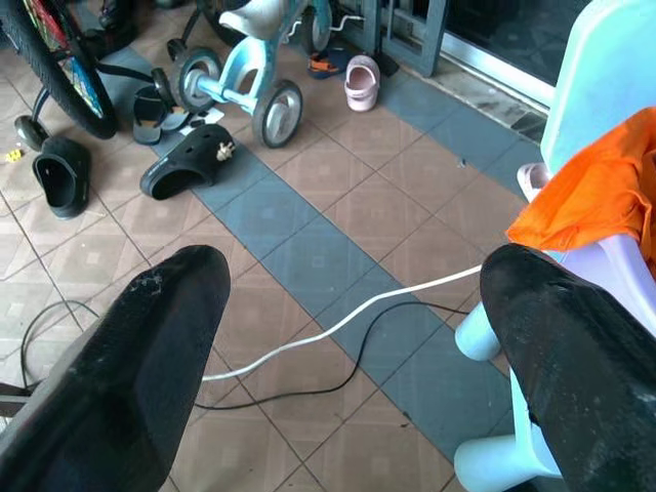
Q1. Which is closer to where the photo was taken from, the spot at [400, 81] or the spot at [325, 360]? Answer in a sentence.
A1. Comparing the spot at [400, 81] with the spot at [325, 360], the nearer to the camera is the spot at [325, 360].

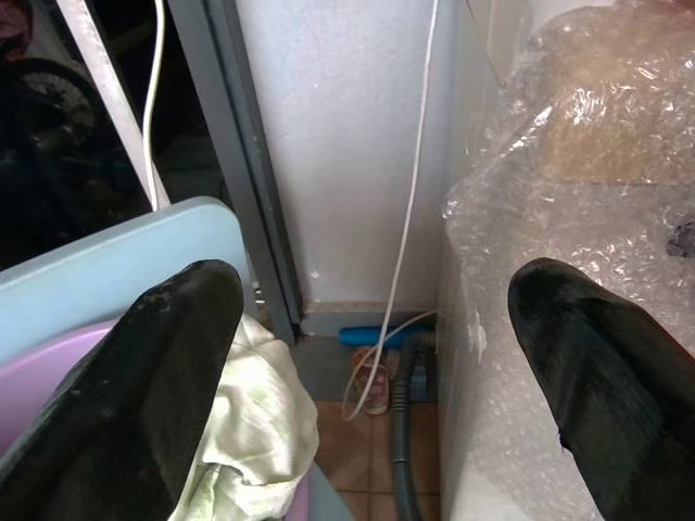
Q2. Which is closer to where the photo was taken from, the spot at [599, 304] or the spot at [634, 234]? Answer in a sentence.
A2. Comparing the spot at [599, 304] with the spot at [634, 234], the nearer to the camera is the spot at [599, 304].

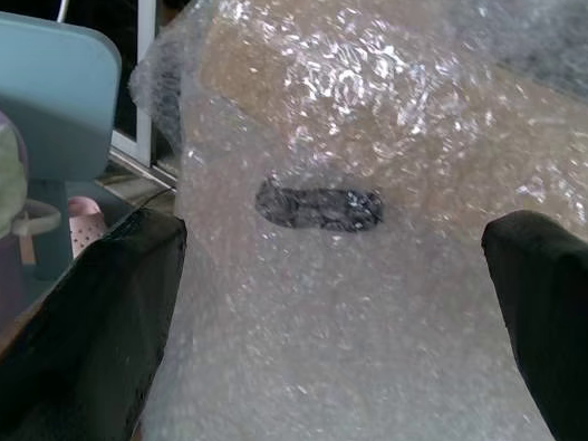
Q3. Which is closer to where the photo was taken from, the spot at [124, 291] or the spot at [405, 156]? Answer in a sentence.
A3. Comparing the spot at [124, 291] with the spot at [405, 156], the nearer to the camera is the spot at [124, 291].

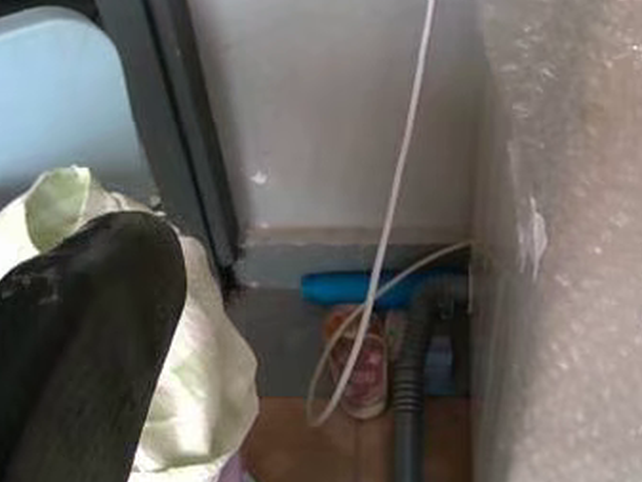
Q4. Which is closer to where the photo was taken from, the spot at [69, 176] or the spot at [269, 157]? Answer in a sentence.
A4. Comparing the spot at [69, 176] with the spot at [269, 157], the nearer to the camera is the spot at [69, 176].

